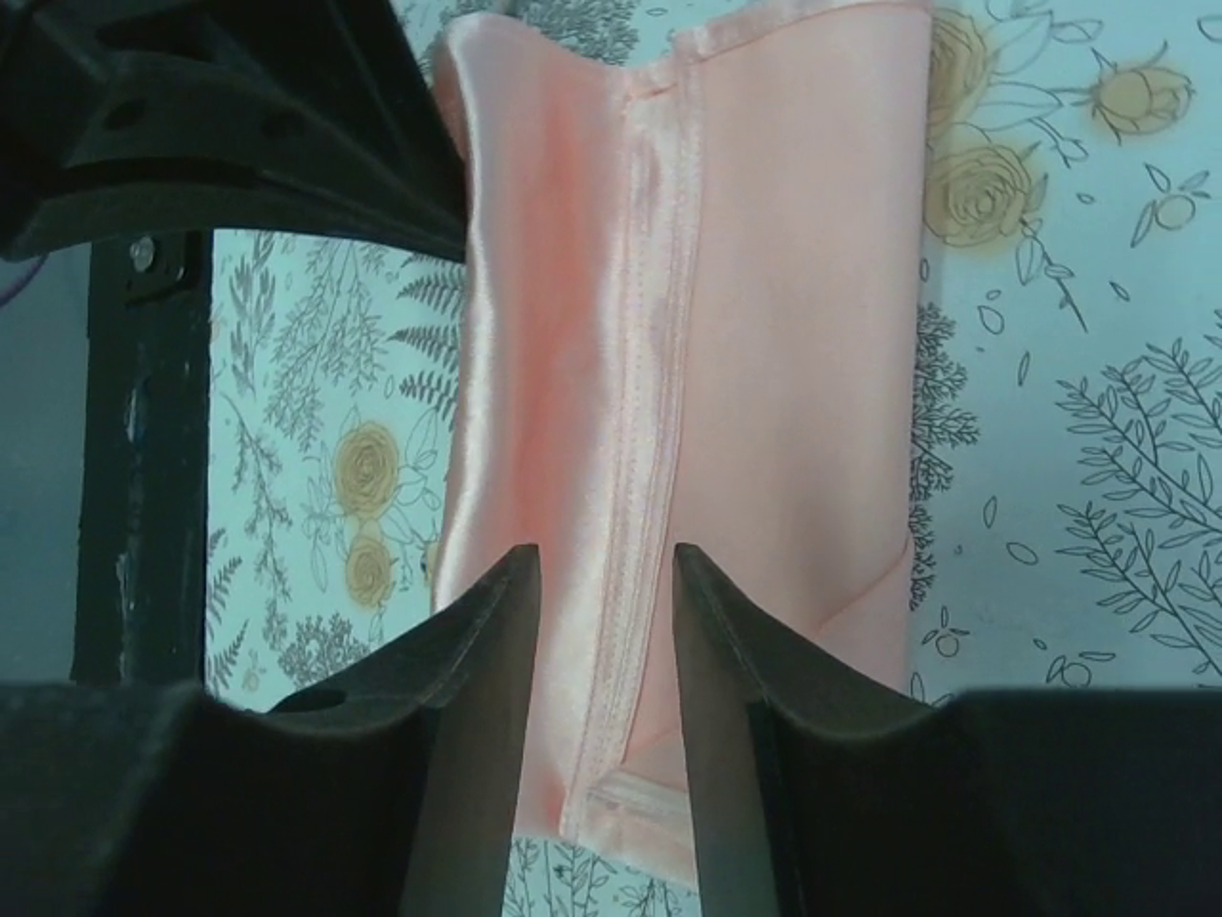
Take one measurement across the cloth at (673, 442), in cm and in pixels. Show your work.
True size ~ 12.1 cm
Edges: (455, 442), (907, 442)
Apparent size = 907 - 455 = 452 px
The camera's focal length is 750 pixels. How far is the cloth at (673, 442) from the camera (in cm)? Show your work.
Depth = focal length * true size / apparent size = 750 * 12.1 / 452 = 20.1 cm
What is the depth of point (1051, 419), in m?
0.182
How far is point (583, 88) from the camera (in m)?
0.226
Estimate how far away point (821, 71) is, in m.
0.211
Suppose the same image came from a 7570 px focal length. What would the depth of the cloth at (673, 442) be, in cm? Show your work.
Depth = focal length * true size / apparent size = 7570 * 12.1 / 452 = 202.6 cm
